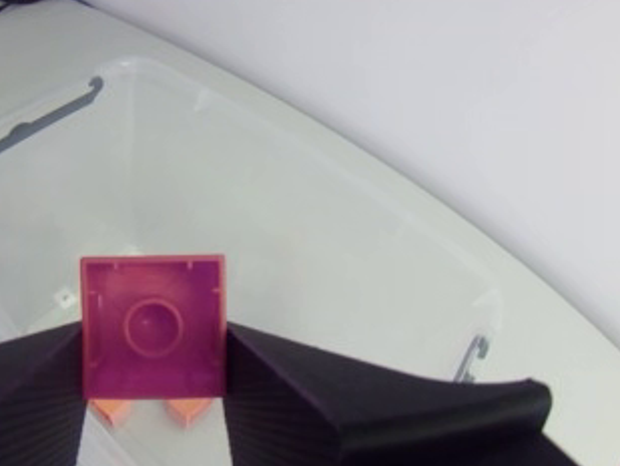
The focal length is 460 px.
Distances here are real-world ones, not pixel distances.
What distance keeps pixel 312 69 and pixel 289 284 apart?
13.42 inches

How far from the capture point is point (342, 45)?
1.662 feet

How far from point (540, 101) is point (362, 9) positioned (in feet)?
0.709

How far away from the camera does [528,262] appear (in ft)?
1.718

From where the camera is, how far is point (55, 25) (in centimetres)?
61.4

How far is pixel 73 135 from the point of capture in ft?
0.860

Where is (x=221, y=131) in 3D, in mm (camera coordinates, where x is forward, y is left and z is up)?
(267, 52, 61)

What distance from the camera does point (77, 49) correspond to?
22.73 inches

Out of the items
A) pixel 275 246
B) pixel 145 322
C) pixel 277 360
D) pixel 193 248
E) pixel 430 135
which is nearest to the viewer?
pixel 277 360

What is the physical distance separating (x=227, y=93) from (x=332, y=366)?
0.551 meters

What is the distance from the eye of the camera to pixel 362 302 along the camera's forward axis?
275 millimetres

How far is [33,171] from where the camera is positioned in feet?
0.809

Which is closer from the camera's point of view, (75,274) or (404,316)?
(404,316)

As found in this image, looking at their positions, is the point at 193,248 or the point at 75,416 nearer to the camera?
the point at 75,416

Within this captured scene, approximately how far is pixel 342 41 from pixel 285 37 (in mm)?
81

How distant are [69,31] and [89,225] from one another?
482 millimetres

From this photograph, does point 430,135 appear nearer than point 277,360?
No

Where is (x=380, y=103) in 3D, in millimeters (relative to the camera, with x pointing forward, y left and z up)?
(526, -89, 149)

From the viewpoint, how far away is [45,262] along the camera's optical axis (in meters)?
0.300

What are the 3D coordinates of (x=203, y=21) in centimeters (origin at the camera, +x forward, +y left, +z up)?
(58.8, 13.6, 30.1)

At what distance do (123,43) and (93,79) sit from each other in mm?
423

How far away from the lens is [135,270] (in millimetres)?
92

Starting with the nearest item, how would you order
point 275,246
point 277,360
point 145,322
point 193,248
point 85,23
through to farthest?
point 277,360 → point 145,322 → point 275,246 → point 193,248 → point 85,23
